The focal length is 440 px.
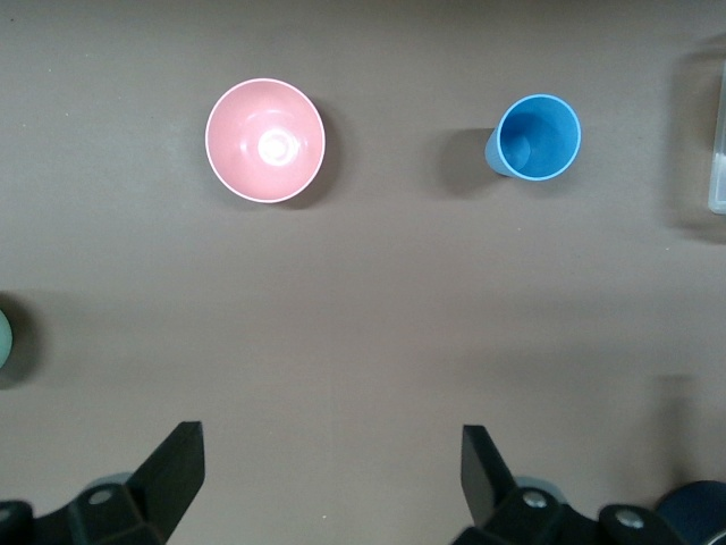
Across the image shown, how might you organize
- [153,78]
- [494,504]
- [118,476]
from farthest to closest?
[118,476] → [153,78] → [494,504]

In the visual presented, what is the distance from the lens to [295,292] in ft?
1.867

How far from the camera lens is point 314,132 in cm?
50.4

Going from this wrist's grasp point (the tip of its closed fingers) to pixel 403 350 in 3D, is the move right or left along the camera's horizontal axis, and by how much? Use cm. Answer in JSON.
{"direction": "right", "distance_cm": 6.0}

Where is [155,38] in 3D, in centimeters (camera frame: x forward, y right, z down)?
(53.2, -25.7, -28.9)

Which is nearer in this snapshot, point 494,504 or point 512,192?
point 494,504

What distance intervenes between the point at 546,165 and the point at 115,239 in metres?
0.538

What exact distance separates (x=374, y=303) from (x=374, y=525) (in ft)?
1.039

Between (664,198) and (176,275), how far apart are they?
625 millimetres

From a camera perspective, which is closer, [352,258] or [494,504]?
[494,504]

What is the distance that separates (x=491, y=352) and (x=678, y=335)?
24.1 centimetres

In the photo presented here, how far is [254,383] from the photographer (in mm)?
587

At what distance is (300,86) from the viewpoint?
0.534 m

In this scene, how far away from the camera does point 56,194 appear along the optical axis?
562 millimetres

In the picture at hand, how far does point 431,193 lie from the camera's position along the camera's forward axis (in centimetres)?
54.7

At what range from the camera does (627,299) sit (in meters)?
0.557

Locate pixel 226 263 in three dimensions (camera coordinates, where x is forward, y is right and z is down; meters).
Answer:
(0.567, -0.180, -0.013)

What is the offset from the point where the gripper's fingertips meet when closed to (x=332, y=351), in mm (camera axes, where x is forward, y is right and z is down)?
(414, -32, 42)

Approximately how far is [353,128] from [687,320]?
491 millimetres

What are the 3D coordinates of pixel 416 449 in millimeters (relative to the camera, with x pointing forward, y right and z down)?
(593, 69, 237)

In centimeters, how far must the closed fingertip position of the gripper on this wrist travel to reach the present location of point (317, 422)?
45.4

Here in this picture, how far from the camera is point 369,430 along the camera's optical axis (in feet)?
1.941

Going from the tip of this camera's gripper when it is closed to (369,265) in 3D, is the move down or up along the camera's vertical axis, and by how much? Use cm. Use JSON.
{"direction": "up", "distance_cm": 7.1}

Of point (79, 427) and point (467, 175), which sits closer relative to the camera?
point (467, 175)

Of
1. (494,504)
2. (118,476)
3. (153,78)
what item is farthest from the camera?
(118,476)

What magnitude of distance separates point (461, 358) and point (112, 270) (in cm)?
47.1

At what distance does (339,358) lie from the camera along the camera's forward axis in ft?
1.899
